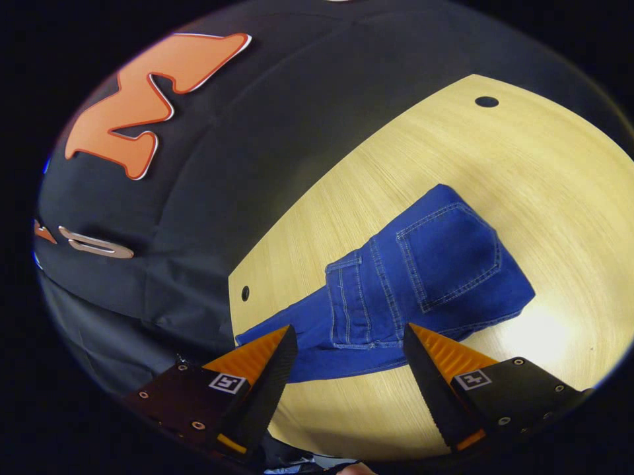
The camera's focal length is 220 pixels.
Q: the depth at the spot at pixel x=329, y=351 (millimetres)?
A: ~305 millimetres
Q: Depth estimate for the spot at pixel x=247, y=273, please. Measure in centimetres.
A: ~65.0 centimetres
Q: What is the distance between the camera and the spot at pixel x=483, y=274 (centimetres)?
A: ~17.7 centimetres
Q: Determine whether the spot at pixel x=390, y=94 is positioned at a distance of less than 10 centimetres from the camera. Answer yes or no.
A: No
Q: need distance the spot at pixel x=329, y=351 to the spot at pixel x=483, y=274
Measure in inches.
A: ~10.6 inches
